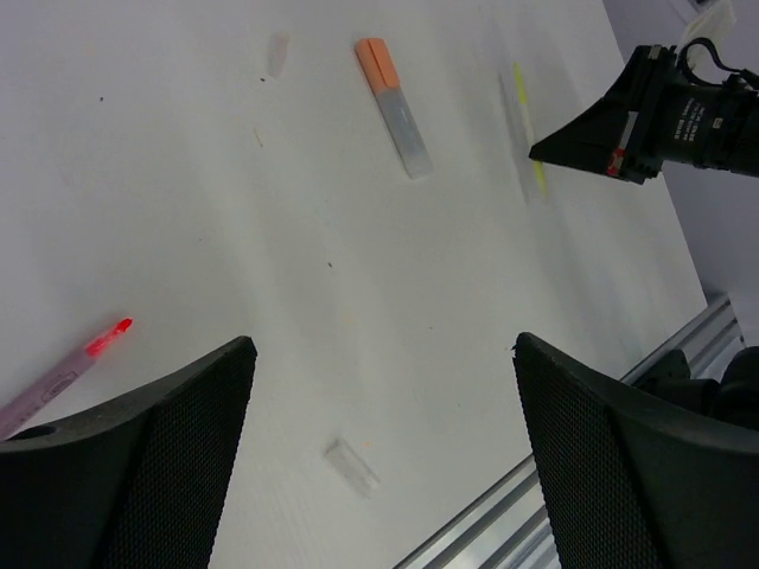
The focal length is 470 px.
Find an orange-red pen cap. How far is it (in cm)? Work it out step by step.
Location: (375, 59)
Opposite edges: (367, 38), (386, 88)
Size in the image = sqrt((386 - 367)**2 + (88 - 38)**2) = 53 px
Real size ~ 4.2 cm
Depth = focal length * real size / size in the image = 470 * 4.2 / 53 = 37.2 cm
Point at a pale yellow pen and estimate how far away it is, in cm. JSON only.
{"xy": [517, 71], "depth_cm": 50.0}
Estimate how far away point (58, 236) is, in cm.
23.9
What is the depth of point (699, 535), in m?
0.062
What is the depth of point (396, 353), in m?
0.343
